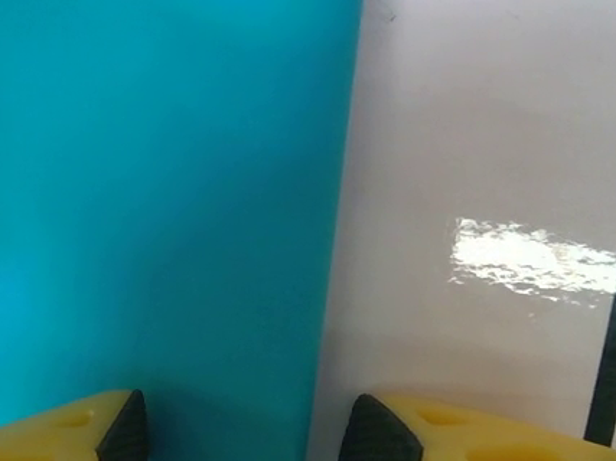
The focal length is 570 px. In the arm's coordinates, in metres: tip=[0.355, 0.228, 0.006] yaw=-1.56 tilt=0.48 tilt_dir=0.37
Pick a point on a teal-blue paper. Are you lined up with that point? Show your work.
Teal-blue paper: at (103, 72)
Where the gripper would land: (257, 417)
Error right in the image ≈ -0.022 m
Error up in the image ≈ 0.055 m
Image right, in the arm's axes = (cos(yaw), sin(yaw)) = (cos(-1.56), sin(-1.56)) = (0.011, -1.000)
Image up, in the arm's axes = (-sin(yaw), cos(yaw)) = (1.000, 0.011)
Move = error right × image right + error up × image up = -0.022 × (0.011, -1.000) + 0.055 × (1.000, 0.011) = (0.055, 0.023) m
New position = tip + move = (0.355, 0.228) + (0.055, 0.023) = (0.410, 0.251) m
Distance to move = √(0.055² + 0.023²) = 0.060 m
Lined up (within 0.02 m)? 0.060 ≥ 0.02, so no
